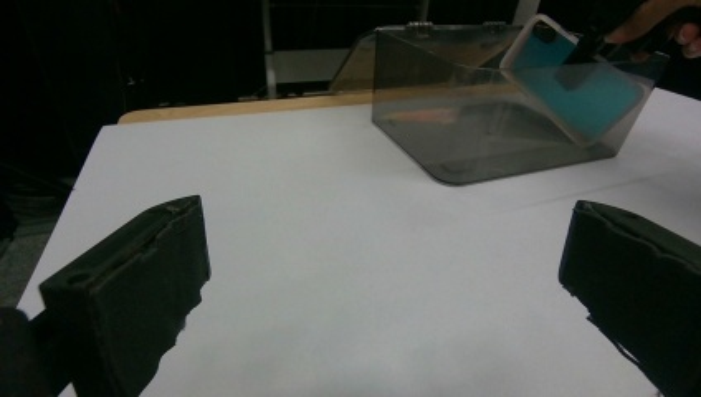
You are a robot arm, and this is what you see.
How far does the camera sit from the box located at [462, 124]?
The box located at [462, 124] sits about 27.7 centimeters away.

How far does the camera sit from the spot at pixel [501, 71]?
The spot at pixel [501, 71] sits about 25.6 centimeters away.

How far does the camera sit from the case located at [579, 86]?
The case located at [579, 86] sits about 29.3 centimeters away.

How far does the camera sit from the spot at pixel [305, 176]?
The spot at pixel [305, 176] sits about 31.3 centimeters away.

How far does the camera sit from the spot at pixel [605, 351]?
The spot at pixel [605, 351] sits about 18.4 centimeters away.

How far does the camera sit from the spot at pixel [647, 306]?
The spot at pixel [647, 306] sits about 6.4 centimeters away.

